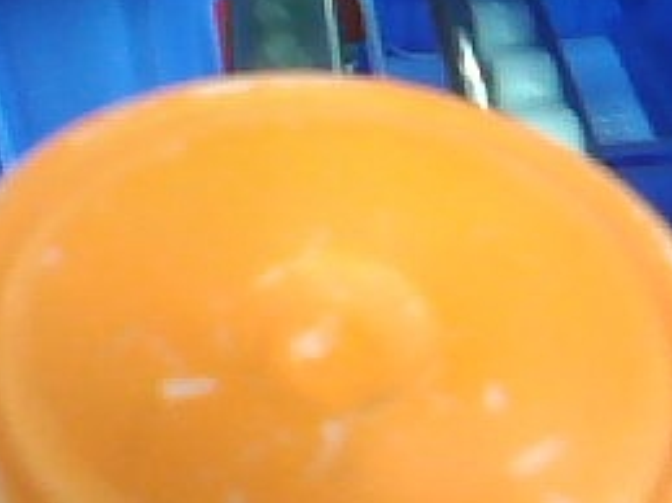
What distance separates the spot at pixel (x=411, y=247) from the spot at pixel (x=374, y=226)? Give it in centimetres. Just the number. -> 0.3
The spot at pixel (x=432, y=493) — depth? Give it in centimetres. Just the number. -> 7.2
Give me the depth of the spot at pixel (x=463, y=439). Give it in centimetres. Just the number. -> 7.5
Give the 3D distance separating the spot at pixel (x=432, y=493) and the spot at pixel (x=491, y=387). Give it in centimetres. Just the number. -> 0.8
